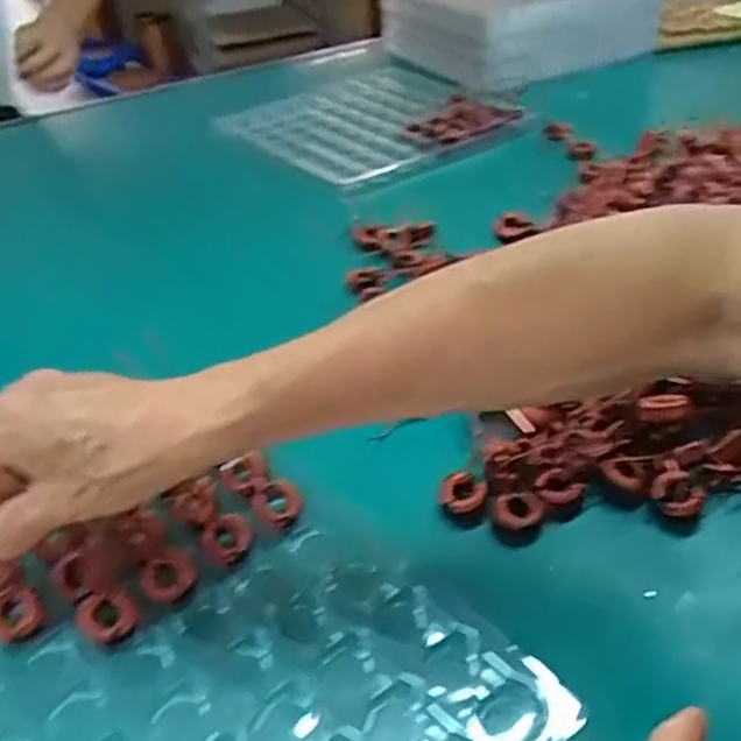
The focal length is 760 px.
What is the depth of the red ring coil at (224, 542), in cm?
40.5
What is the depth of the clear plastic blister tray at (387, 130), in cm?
93.5
